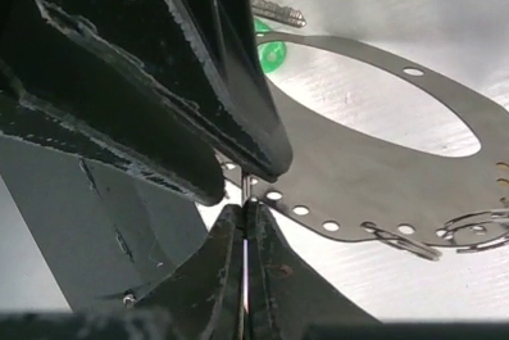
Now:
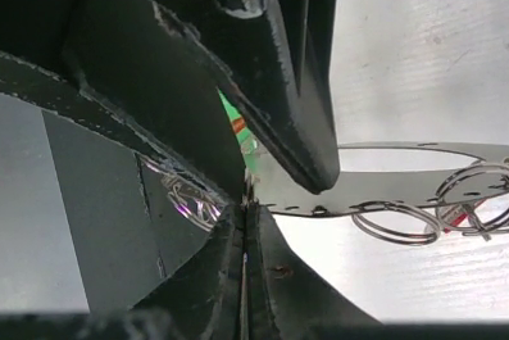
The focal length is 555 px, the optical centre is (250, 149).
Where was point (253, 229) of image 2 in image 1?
on the gripper
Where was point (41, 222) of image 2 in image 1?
out of view
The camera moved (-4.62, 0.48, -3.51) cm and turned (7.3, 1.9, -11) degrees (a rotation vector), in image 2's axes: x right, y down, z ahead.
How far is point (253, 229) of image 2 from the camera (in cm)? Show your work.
Same point in image 1: it moves with the camera, so can't triangulate
Depth by eye ≈ 12.0 cm
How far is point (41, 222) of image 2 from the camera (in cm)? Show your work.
Same point in image 1: out of view, so can't triangulate
Depth by eye ≈ 40.3 cm
